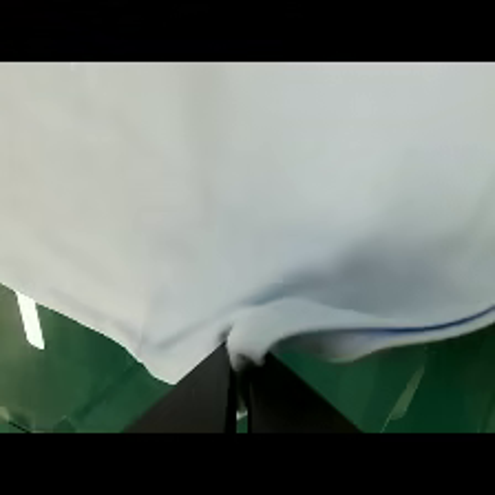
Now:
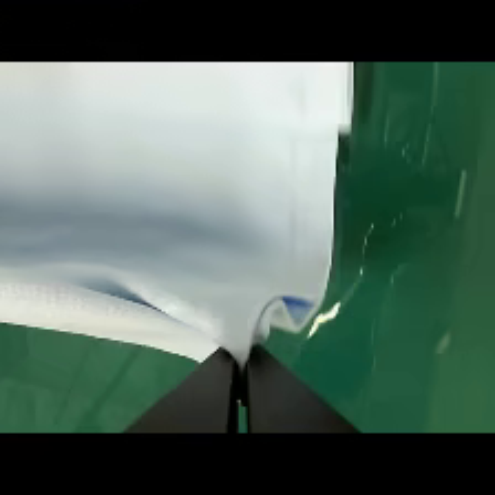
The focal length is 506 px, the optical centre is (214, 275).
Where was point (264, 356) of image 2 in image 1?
on the gripper
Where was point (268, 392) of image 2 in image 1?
on the gripper
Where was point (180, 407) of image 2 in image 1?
on the gripper
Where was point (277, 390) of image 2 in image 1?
on the gripper
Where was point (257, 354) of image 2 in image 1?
on the gripper
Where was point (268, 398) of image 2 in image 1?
on the gripper
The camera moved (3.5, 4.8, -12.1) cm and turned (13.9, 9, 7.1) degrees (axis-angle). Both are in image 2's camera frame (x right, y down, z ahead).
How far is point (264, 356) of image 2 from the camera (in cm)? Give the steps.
In image 1: it moves with the camera, so can't triangulate
Depth ≈ 14.9 cm
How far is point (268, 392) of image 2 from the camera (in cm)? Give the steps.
In image 1: it moves with the camera, so can't triangulate
Depth ≈ 12.4 cm
